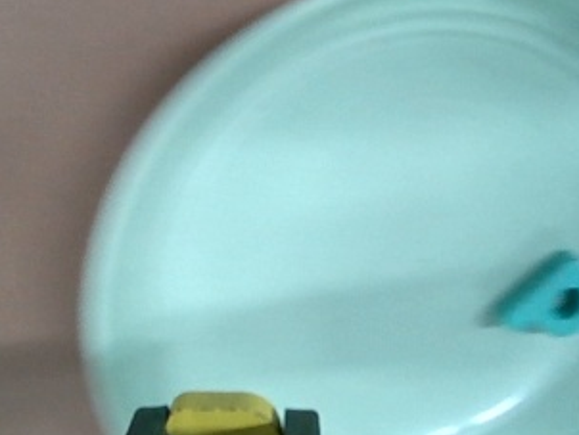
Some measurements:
Of the point at (2, 430) and the point at (200, 150), the one farther from the camera is the point at (2, 430).
The distance from the camera to the green plate at (388, 161) is 0.217 m.
In this image, the depth of the point at (58, 135) is roughly 0.204 m.
The depth of the point at (188, 175) is 0.202 m.
Relative to the camera, the point at (434, 234) sits at a depth of 0.228 m.
The point at (374, 188) appears at a camera distance of 0.219 m.
The camera depth at the point at (248, 267) is 0.221 m.
